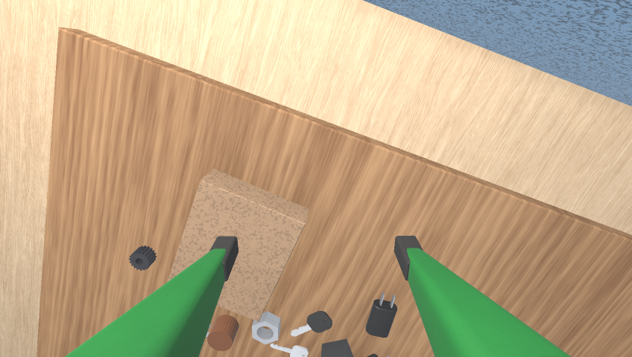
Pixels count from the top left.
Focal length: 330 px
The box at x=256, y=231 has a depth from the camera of 33.4 centimetres.
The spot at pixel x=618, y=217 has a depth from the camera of 100.5 centimetres.
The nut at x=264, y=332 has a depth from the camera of 41.6 centimetres.
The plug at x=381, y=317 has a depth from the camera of 38.3 centimetres.
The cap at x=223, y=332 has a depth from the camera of 39.5 centimetres.
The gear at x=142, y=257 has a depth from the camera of 38.0 centimetres.
